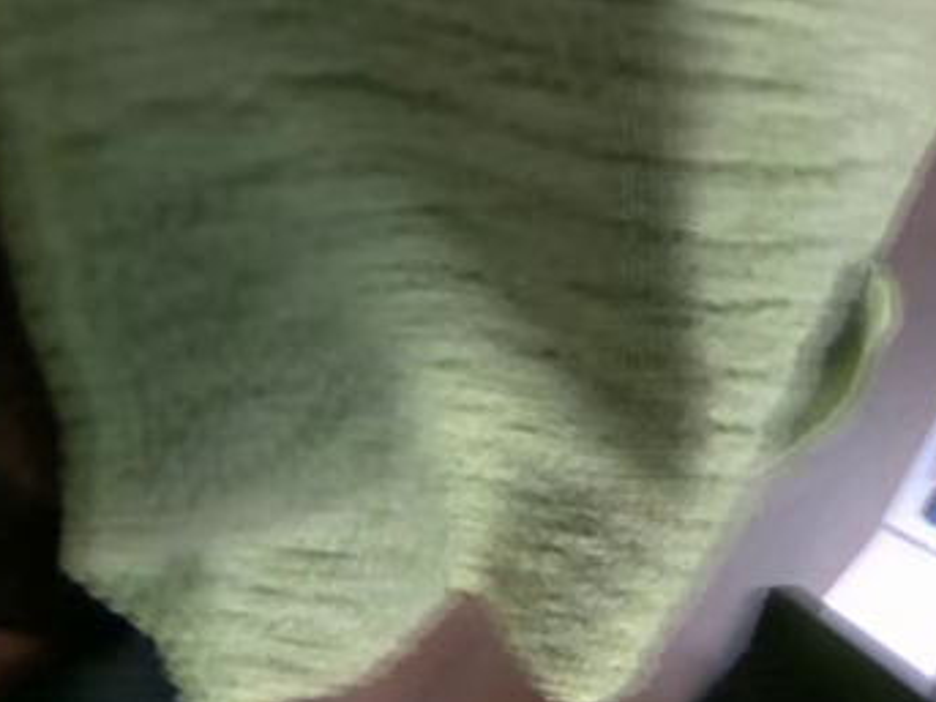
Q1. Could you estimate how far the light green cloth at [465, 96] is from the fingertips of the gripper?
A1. 56 mm

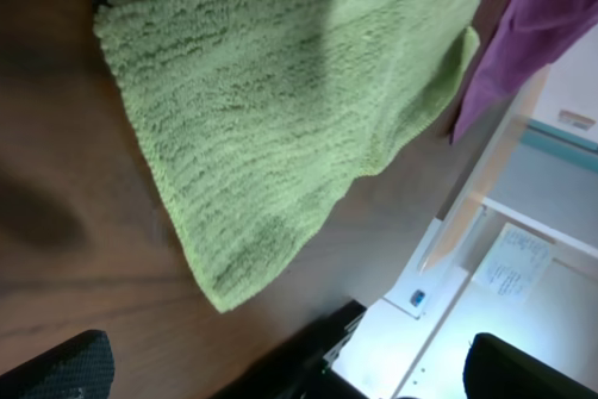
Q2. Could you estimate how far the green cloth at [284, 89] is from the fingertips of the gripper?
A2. 95 mm

